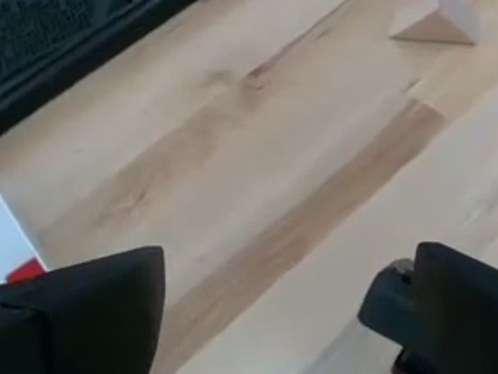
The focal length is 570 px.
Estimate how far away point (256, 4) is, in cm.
44.7
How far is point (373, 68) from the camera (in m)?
0.388
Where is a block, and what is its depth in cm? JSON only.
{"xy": [436, 20], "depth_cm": 38.0}
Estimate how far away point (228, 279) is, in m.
0.317
